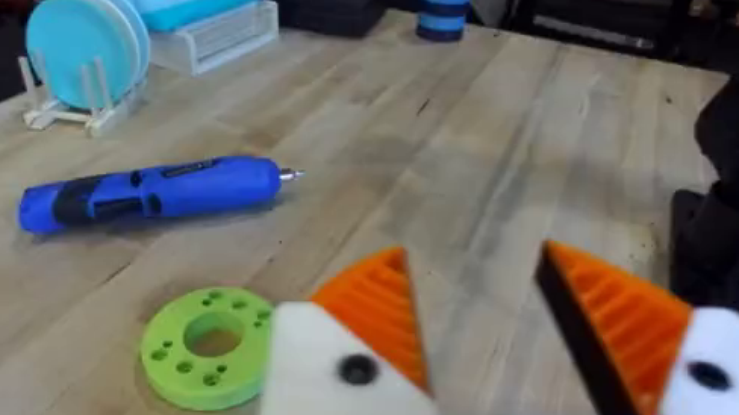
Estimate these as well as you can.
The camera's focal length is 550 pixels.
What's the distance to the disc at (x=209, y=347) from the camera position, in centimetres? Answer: 35.8 cm
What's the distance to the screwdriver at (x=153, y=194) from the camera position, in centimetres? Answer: 43.9 cm
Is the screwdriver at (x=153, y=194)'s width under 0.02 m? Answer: No
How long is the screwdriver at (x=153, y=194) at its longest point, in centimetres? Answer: 22.5 cm
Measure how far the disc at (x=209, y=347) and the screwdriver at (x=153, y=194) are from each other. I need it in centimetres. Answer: 14.7 cm
